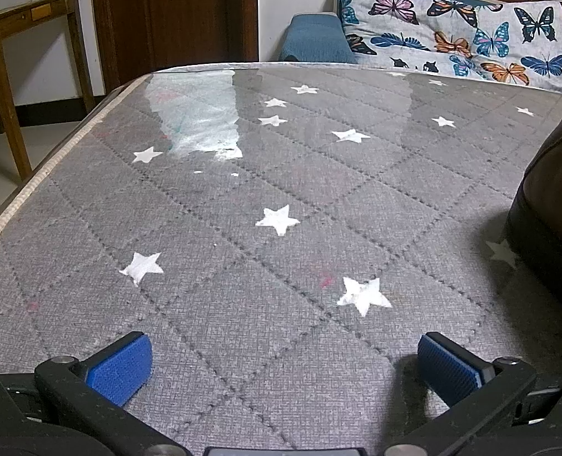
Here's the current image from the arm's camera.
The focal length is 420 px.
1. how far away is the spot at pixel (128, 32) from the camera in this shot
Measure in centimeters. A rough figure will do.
198 cm.
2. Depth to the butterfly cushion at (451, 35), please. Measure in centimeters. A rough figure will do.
152 cm.
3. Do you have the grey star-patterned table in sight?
Yes.
